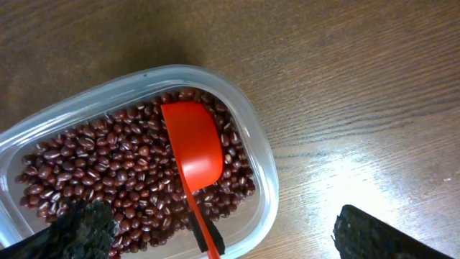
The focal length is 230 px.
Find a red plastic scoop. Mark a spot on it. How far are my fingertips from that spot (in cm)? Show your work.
Where the fingertips would meet: at (227, 214), depth ≈ 9.5 cm
Red plastic scoop: at (194, 137), depth ≈ 14.0 cm
Ahead = object depth - fingertip depth = 14.0 - 9.5 = 4.5 cm
Right of the fingertips ≈ -2.0 cm
Down from the fingertips ≈ -3.0 cm
Distance = √(ahead² + right² + down²) = √(4.5² + (-2.0)² + (-3.0)²) = 5.8 cm
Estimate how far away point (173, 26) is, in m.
0.177
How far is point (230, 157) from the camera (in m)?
0.152
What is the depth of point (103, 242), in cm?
8.6
